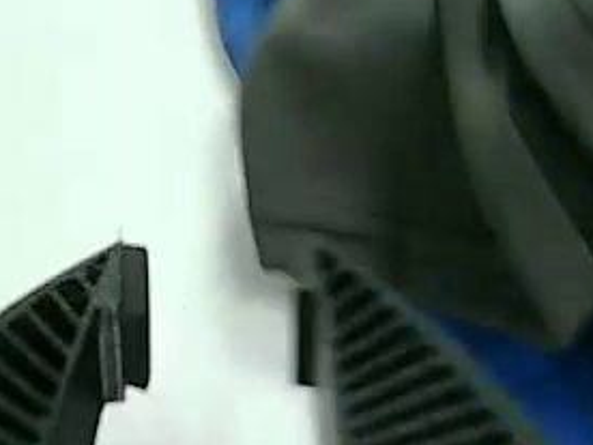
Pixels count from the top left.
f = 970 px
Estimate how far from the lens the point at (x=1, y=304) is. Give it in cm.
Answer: 29.8 cm
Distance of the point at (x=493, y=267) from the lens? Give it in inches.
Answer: 8.1 in
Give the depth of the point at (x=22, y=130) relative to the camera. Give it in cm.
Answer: 34.8 cm
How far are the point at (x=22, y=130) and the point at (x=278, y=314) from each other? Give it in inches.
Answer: 5.6 in
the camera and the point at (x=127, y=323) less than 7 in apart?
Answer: yes
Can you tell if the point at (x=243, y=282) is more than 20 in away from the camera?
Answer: no
